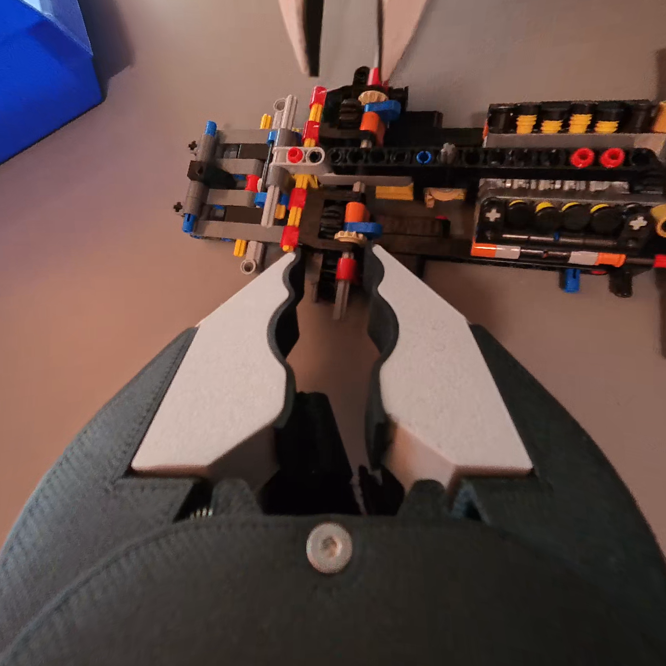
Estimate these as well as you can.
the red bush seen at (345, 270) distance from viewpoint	13.6 centimetres
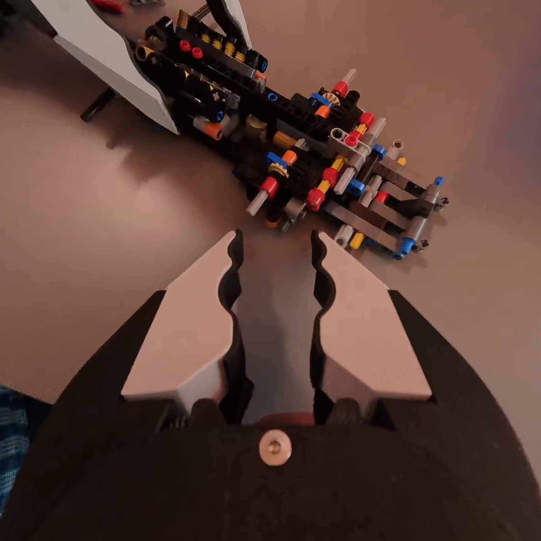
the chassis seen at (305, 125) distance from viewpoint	13.8 centimetres
